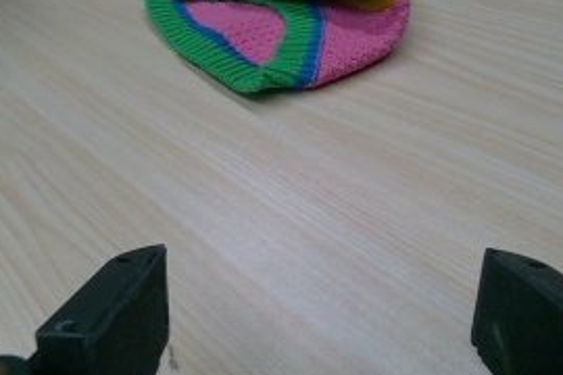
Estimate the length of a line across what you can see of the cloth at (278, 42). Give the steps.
Physical span ≈ 12.6 cm
Edges: (167, 42), (397, 42)
Apparent span = 397 - 167 = 230 px
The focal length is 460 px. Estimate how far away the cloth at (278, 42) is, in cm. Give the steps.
Depth = focal length * physical span / apparent span = 460 * 12.6 / 230 = 25.2 cm
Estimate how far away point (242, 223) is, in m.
0.168
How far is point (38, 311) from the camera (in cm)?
15.4
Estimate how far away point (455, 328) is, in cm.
13.3
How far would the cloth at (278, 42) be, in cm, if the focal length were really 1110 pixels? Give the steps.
Depth = focal length * physical span / apparent span = 1110 * 12.6 / 230 = 60.8 cm
